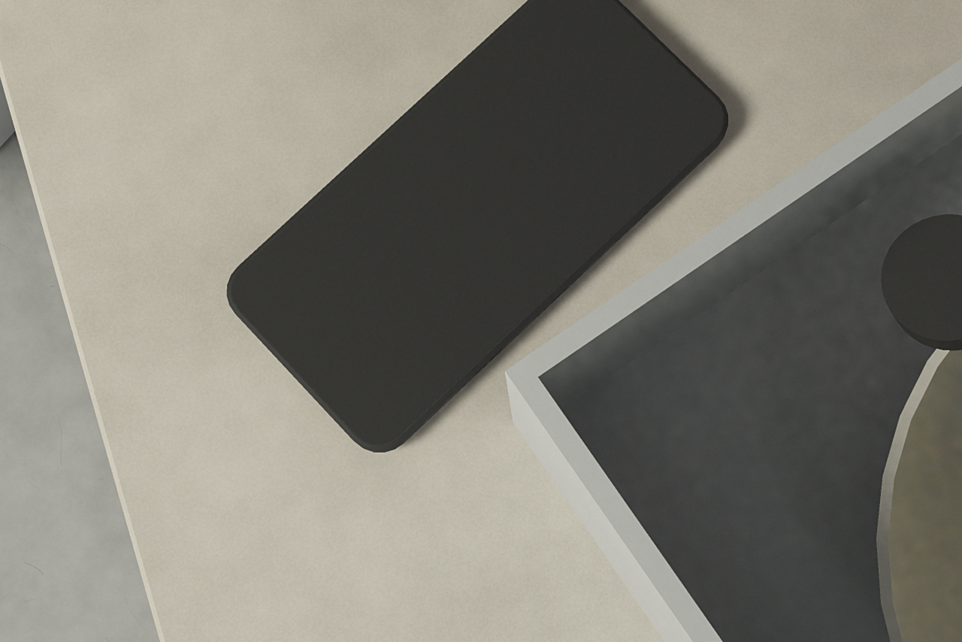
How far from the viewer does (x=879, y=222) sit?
45.6 centimetres

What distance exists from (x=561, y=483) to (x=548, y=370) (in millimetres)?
85

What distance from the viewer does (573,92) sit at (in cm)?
46.1

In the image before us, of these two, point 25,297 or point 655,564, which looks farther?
point 25,297

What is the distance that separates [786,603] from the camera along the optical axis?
0.438 metres

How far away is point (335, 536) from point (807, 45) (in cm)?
21.7

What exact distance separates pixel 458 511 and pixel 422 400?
0.119ft

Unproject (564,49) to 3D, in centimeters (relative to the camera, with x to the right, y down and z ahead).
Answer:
(2.6, -8.6, 46.4)

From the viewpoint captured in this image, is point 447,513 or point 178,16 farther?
point 178,16

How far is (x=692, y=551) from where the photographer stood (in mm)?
441

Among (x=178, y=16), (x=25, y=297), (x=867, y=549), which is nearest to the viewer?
(x=867, y=549)

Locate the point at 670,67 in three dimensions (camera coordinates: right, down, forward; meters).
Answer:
(0.060, -0.080, 0.462)

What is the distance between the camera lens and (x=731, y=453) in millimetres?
446

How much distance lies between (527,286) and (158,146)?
129 millimetres

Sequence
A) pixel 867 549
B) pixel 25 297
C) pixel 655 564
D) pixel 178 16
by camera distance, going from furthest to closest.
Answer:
pixel 25 297
pixel 178 16
pixel 867 549
pixel 655 564

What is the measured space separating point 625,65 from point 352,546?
17.4 centimetres

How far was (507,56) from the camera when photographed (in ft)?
1.523

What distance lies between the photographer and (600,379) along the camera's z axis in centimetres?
44.1

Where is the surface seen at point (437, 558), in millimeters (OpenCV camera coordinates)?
(-13, 73, 447)

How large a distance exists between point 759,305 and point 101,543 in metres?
1.025

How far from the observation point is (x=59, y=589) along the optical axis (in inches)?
53.12

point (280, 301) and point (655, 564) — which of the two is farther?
point (280, 301)

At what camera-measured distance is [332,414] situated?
0.448 m
